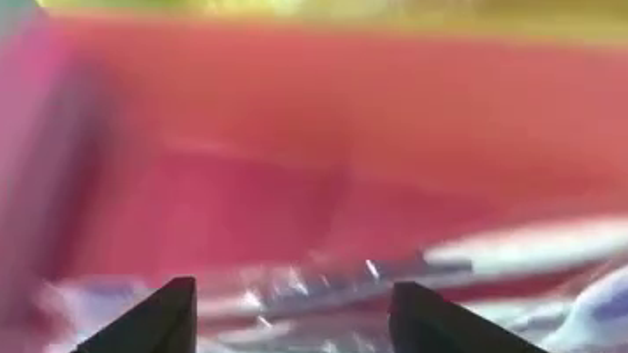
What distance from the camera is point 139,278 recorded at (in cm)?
18.4

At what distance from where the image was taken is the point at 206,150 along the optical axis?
7.84 inches

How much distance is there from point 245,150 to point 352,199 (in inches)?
1.60

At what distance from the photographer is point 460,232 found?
0.173 meters

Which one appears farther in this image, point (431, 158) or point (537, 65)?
point (431, 158)

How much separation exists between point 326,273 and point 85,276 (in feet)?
0.284

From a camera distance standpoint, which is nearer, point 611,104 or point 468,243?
point 611,104

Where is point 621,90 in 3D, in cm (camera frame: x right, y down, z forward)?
(6.1, -1.7, 12.3)

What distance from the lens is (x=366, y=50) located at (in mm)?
135

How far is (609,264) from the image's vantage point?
143mm

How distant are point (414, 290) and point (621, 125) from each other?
0.214 ft

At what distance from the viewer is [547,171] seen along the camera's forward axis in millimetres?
156

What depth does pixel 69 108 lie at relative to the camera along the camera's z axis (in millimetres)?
179

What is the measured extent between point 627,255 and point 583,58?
0.053 metres

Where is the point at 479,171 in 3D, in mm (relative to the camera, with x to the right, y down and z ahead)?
(46, -1, 168)

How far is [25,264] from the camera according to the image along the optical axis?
6.64 inches

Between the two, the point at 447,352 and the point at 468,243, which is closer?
the point at 447,352

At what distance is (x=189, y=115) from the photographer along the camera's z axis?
18.4 cm

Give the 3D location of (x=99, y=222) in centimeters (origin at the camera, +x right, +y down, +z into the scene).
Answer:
(-7.7, 1.6, 19.6)

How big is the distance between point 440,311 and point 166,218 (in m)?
0.122

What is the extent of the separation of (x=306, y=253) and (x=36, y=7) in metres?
0.106

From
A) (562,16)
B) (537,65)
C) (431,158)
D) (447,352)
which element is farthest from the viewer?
(562,16)

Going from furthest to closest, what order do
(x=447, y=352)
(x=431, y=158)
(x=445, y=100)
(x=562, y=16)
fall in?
(x=562, y=16) > (x=431, y=158) > (x=445, y=100) > (x=447, y=352)
